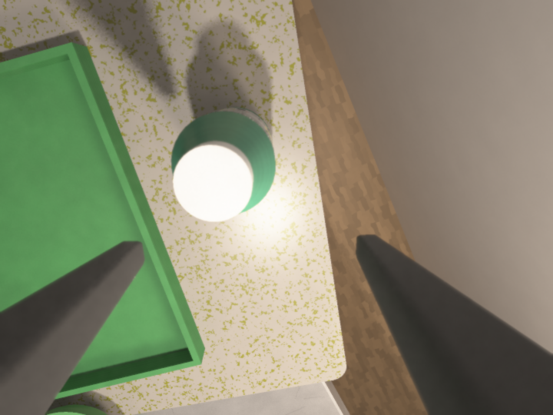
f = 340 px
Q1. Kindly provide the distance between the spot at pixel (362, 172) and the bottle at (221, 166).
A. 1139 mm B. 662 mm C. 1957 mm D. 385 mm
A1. A

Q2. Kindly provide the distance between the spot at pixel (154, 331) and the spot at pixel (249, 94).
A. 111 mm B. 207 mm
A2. B

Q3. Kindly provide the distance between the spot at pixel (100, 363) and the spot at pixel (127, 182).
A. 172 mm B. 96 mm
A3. A

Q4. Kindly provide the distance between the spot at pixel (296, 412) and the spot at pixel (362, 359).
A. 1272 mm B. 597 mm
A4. A

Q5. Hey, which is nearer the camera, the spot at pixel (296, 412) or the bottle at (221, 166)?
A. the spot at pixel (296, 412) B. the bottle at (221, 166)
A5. B

